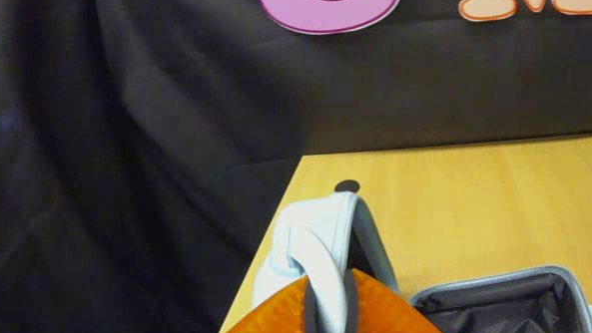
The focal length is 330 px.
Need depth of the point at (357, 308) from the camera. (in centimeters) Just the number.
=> 10.6
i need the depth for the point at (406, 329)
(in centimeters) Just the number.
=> 8.9
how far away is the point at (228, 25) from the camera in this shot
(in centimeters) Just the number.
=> 60.2
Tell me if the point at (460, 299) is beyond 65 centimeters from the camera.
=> Nope
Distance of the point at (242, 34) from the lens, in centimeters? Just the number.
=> 61.2
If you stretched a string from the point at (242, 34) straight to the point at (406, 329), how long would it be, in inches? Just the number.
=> 26.0
